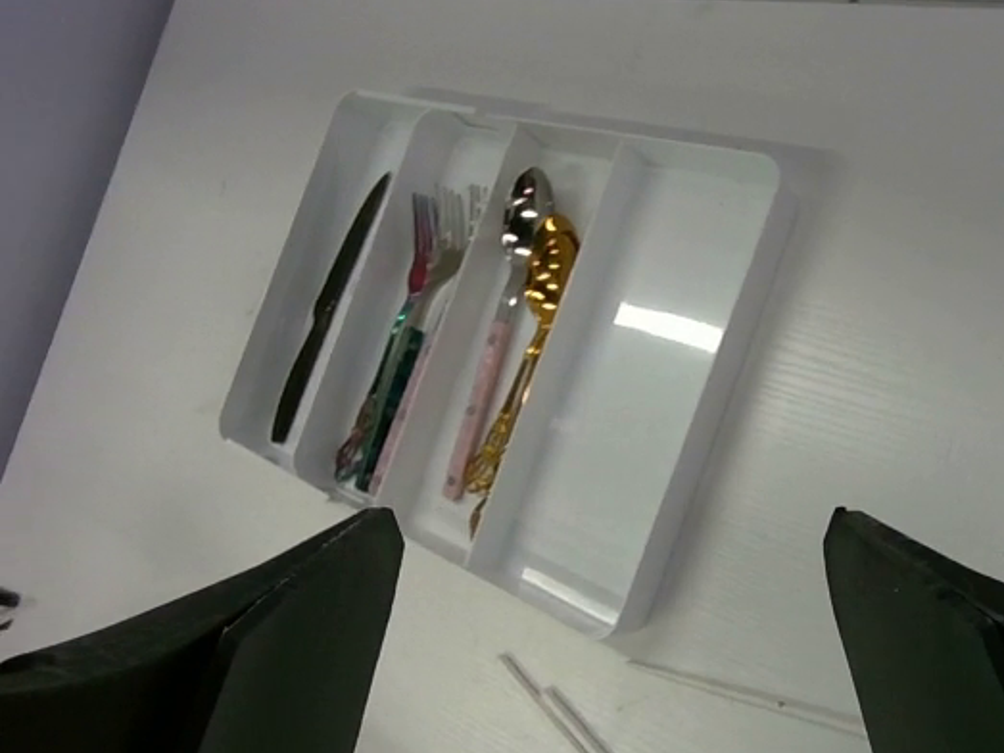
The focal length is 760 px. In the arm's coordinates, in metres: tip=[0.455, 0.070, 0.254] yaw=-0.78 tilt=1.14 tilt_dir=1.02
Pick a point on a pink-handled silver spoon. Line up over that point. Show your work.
Pink-handled silver spoon: pixel (530, 196)
Where the gripper would land: (840, 566)
Offset right in the image ≈ -0.161 m
Offset up in the image ≈ 0.221 m
Image right, in the arm's axes = (cos(yaw), sin(yaw)) = (cos(-0.78), sin(-0.78)) = (0.711, -0.703)
Image up, in the arm's axes = (-sin(yaw), cos(yaw)) = (0.703, 0.711)
Move = offset right * image right + offset up * image up = -0.161 * (0.711, -0.703) + 0.221 * (0.703, 0.711) = (0.041, 0.270) m
Goal = tip + move = (0.455, 0.070) + (0.041, 0.270) = (0.496, 0.340) m
Length of the move = sqrt(0.041^2 + 0.270^2) = 0.273 m
Lined up before moving (within 0.02 m)? 0.273 >= 0.02, so no
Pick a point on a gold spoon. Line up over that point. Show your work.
Gold spoon: pixel (557, 244)
Where the gripper would land: (840, 566)
Offset right in the image ≈ -0.143 m
Offset up in the image ≈ 0.187 m
Image right, in the arm's axes = (cos(yaw), sin(yaw)) = (cos(-0.78), sin(-0.78)) = (0.711, -0.703)
Image up, in the arm's axes = (-sin(yaw), cos(yaw)) = (0.703, 0.711)
Move = offset right * image right + offset up * image up = -0.143 * (0.711, -0.703) + 0.187 * (0.703, 0.711) = (0.030, 0.233) m
Goal = tip + move = (0.455, 0.070) + (0.030, 0.233) = (0.485, 0.303) m
Length of the move = sqrt(0.030^2 + 0.233^2) = 0.235 m
Lined up before moving (within 0.02 m)? 0.235 >= 0.02, so no
